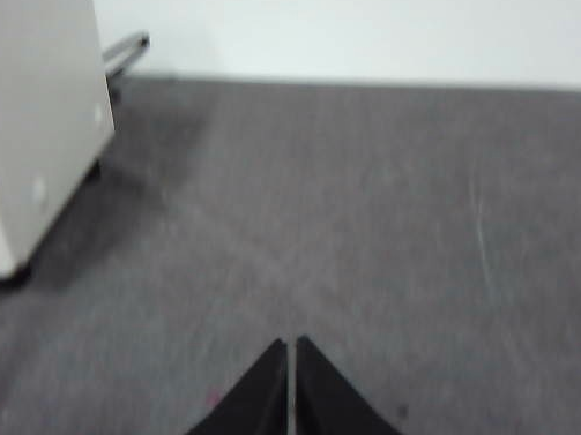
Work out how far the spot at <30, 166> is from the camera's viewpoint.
About 29.1 centimetres.
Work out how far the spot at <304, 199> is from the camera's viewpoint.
About 41.4 centimetres.
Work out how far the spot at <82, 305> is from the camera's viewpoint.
About 30.0 centimetres.
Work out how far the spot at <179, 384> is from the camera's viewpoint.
About 25.3 centimetres.
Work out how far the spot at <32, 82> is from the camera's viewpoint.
About 29.3 centimetres.
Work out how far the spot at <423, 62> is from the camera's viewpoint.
About 66.6 centimetres.
